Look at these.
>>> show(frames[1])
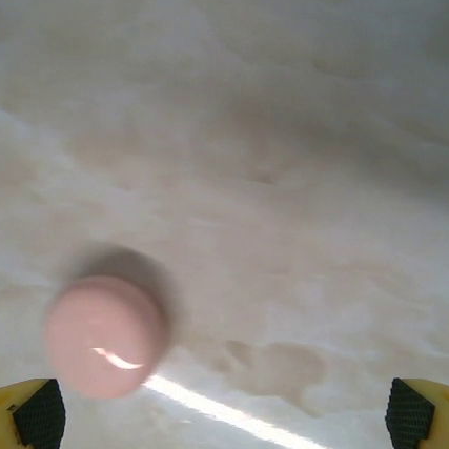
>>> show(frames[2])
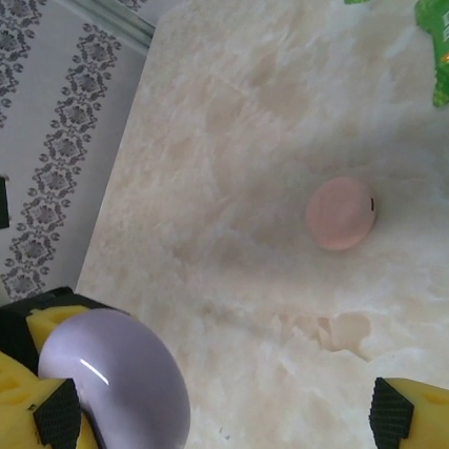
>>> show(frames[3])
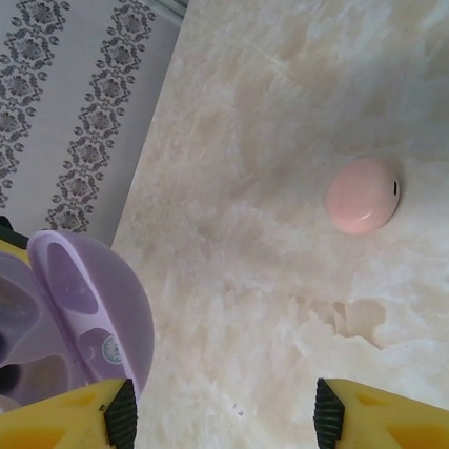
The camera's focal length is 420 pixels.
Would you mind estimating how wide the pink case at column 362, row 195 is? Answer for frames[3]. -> 47 millimeters
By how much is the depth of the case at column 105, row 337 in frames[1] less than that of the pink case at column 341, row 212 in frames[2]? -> 99 millimeters
